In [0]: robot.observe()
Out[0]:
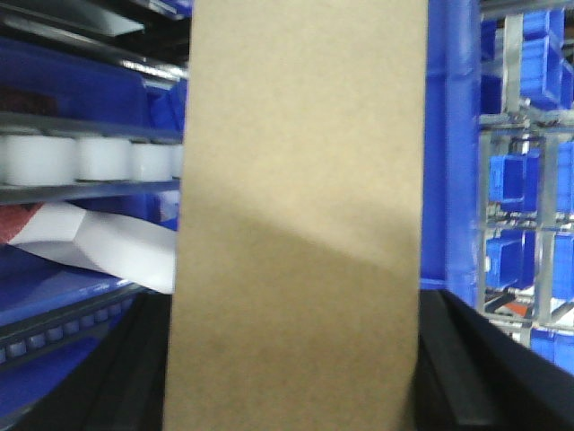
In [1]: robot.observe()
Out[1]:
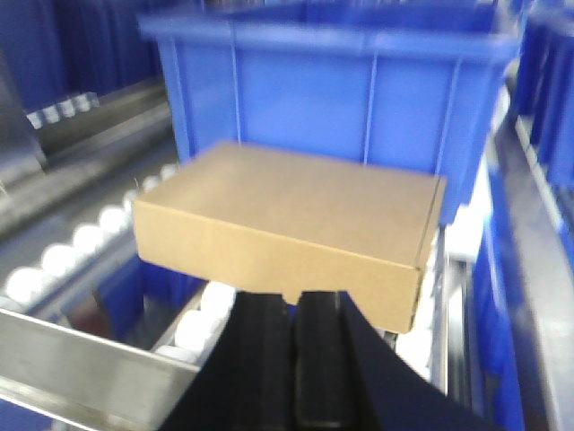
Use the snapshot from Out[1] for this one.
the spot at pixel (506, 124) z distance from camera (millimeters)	650
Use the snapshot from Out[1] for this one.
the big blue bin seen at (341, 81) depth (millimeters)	398
